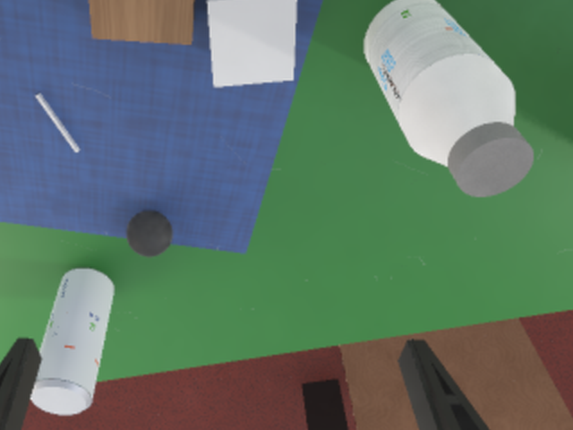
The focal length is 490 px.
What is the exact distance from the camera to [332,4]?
337 millimetres

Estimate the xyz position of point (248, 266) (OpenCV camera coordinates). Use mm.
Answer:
(-39, 50, 472)

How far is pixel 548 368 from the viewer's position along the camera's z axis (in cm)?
209.9

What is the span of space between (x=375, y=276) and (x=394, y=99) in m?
0.240

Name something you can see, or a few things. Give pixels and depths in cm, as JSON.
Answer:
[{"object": "bottle", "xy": [448, 95], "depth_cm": 25.7}, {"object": "can", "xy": [74, 343], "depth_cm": 37.8}, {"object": "ball", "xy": [149, 233], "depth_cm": 38.8}]

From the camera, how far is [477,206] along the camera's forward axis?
455 mm

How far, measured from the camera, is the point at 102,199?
0.404 m

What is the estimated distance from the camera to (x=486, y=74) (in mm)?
259

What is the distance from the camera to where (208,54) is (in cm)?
34.3

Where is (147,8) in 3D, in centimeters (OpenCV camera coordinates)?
(-8.2, -11.7, 28.9)

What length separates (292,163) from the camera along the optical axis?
1.332 feet

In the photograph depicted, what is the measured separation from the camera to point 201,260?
461 mm
